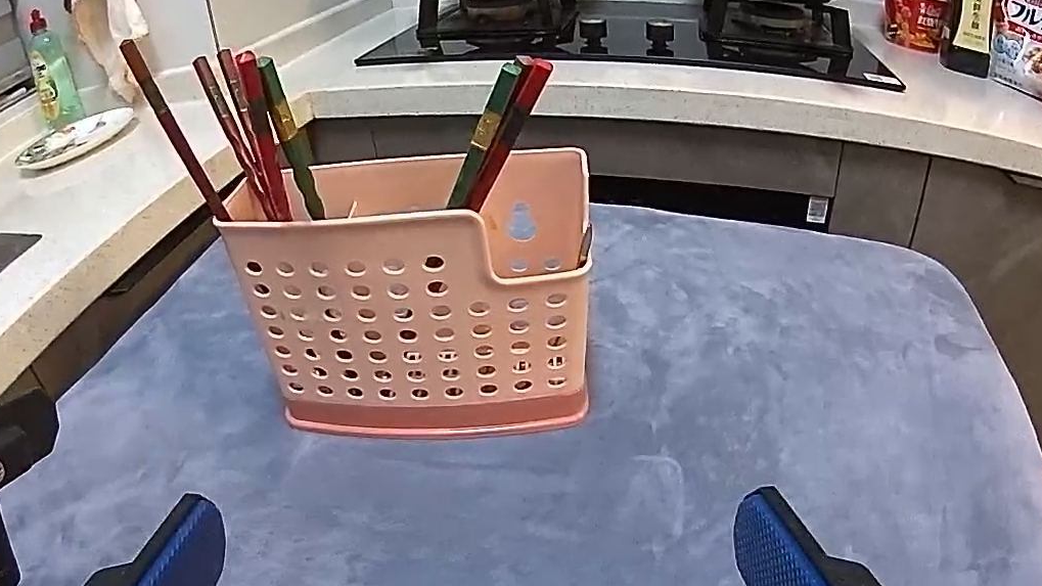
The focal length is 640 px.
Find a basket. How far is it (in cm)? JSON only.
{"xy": [400, 317], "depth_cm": 31.8}
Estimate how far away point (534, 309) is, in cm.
31.4
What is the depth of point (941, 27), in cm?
78.2
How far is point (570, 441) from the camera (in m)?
0.355
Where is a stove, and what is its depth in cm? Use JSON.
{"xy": [729, 31], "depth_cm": 82.2}
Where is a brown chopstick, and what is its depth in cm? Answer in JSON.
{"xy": [132, 54], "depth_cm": 23.5}
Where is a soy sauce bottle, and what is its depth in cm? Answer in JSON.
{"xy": [973, 36], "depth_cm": 69.2}
